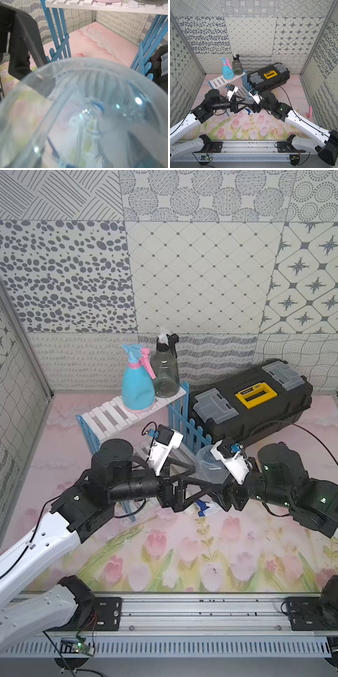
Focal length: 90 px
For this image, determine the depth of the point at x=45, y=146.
about 7.3 cm
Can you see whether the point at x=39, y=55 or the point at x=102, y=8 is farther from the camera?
the point at x=102, y=8
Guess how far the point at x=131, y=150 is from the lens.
about 16.1 cm
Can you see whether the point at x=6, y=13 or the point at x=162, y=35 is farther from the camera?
the point at x=162, y=35
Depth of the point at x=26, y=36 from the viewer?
about 8.6 cm
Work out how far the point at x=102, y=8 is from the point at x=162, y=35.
about 14.8 cm
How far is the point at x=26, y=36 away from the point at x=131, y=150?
about 21.1 cm
